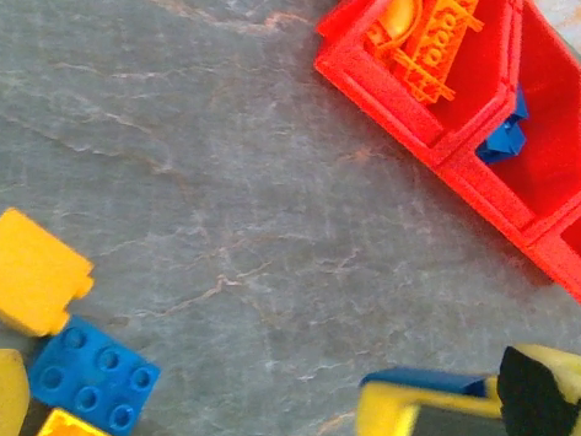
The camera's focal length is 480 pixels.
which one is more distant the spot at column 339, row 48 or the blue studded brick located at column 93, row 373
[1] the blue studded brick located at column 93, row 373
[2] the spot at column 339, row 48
2
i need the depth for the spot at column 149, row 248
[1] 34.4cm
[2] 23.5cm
2
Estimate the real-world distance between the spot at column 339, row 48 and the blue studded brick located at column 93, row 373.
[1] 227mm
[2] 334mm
1
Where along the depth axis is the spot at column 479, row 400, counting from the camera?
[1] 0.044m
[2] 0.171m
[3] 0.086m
2
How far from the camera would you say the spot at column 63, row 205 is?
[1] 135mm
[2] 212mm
2
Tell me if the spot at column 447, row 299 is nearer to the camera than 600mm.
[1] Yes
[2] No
1
